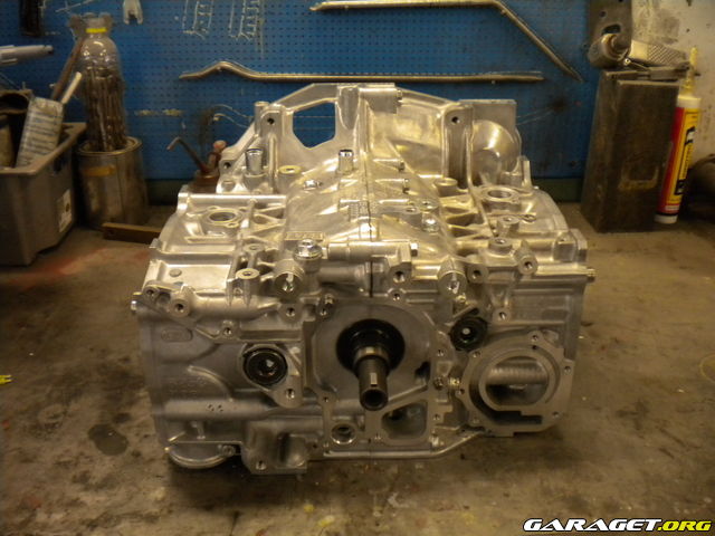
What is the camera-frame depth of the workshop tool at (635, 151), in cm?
127.6
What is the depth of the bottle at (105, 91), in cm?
122.1
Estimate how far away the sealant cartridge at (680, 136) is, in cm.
128.1
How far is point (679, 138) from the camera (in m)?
1.256
